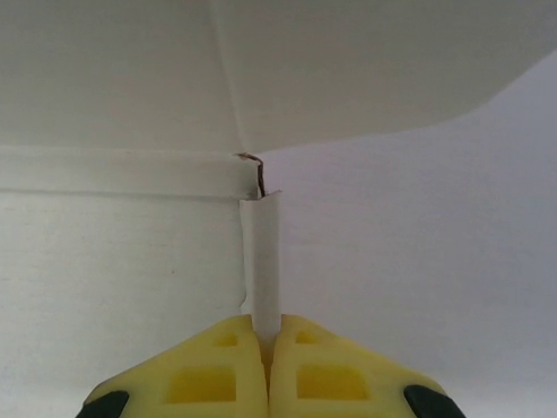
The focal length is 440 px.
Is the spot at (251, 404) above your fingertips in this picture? no
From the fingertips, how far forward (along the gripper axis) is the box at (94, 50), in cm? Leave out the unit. 6.0
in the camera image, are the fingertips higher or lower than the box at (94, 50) lower
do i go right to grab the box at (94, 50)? no
